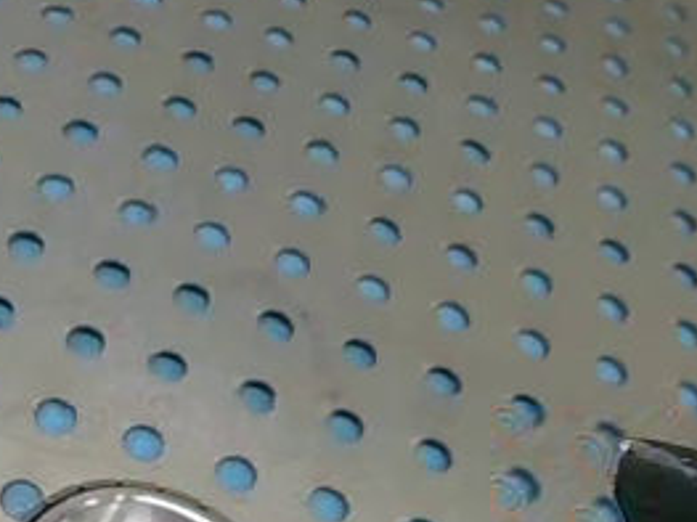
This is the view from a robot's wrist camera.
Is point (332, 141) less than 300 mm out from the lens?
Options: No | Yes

Yes

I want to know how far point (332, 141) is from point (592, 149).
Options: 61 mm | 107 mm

61 mm

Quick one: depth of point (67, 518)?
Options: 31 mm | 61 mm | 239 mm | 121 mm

121 mm

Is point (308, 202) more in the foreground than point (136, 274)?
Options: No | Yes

No

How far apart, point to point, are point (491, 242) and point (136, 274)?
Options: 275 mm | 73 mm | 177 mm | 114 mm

73 mm

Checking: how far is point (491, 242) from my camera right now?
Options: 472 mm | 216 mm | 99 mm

216 mm

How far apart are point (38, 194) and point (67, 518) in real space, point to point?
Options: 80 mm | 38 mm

80 mm

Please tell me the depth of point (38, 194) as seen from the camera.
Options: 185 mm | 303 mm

185 mm

